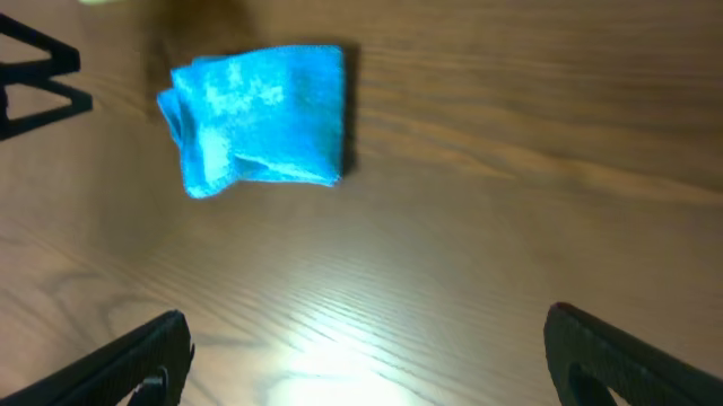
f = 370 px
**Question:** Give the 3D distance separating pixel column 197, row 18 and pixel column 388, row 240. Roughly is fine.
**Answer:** I'd say 31 centimetres.

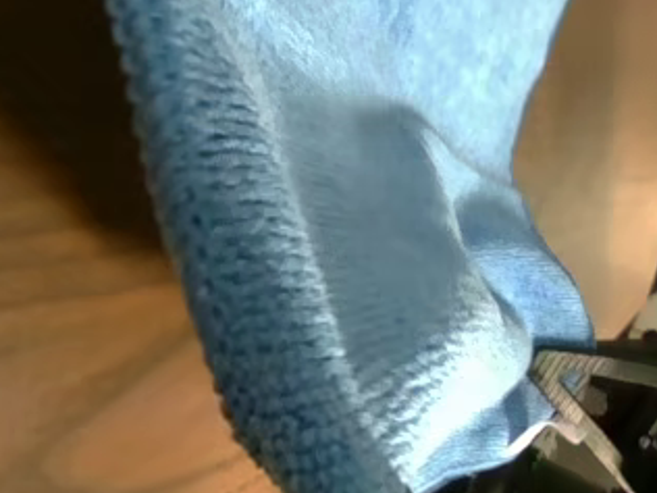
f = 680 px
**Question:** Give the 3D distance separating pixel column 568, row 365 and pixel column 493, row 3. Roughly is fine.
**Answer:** I'd say 16 centimetres.

